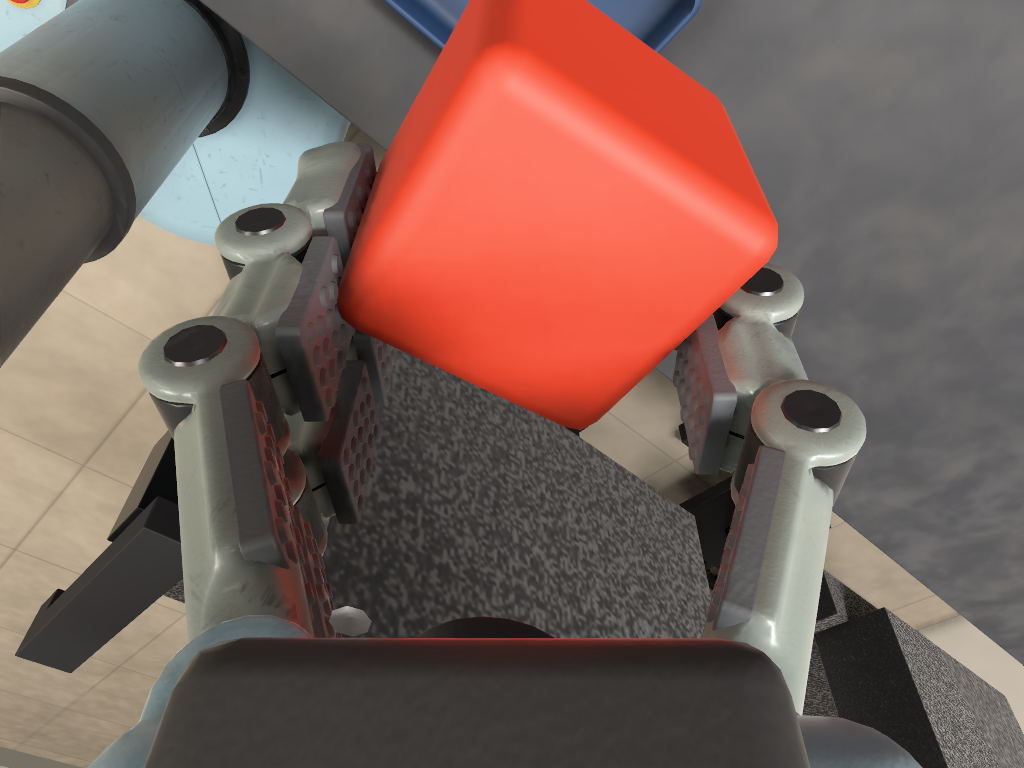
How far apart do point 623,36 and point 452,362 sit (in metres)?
0.060

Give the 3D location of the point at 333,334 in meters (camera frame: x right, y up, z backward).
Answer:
(-0.027, 0.008, -0.110)

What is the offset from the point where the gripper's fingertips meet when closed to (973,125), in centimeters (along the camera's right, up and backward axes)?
(22.9, 10.5, -21.6)

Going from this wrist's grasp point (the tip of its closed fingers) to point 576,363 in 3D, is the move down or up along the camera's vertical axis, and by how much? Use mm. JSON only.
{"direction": "down", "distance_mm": 21}

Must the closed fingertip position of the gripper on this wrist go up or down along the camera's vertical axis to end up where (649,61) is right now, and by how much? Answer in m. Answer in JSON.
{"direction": "up", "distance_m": 0.028}

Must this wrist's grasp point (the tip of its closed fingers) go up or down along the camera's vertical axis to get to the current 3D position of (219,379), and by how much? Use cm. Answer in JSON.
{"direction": "down", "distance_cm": 2.4}

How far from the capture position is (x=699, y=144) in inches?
4.00

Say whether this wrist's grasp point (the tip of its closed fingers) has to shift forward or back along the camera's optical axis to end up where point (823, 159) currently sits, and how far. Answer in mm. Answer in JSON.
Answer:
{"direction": "forward", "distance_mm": 230}

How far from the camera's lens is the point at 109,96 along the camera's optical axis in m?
0.606

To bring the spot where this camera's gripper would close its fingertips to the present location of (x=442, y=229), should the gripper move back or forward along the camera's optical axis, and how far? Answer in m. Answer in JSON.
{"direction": "back", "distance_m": 0.046}

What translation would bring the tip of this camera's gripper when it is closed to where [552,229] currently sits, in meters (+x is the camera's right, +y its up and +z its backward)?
(0.004, -0.004, 0.047)

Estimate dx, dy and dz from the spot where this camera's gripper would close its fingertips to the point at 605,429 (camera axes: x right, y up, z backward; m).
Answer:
(0.208, -0.127, -1.469)

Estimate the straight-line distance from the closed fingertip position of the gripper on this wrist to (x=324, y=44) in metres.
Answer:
0.254

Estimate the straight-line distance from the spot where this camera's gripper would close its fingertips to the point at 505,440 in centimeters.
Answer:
67.5

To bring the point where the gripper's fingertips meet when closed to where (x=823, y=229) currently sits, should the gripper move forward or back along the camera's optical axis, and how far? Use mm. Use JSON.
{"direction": "forward", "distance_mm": 258}

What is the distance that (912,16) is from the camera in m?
0.326

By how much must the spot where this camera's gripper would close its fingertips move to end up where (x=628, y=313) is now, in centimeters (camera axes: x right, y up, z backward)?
(1.6, -1.4, 3.7)

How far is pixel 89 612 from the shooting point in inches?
32.02

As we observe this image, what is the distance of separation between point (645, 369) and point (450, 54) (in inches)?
2.25

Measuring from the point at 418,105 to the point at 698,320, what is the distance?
5.8cm
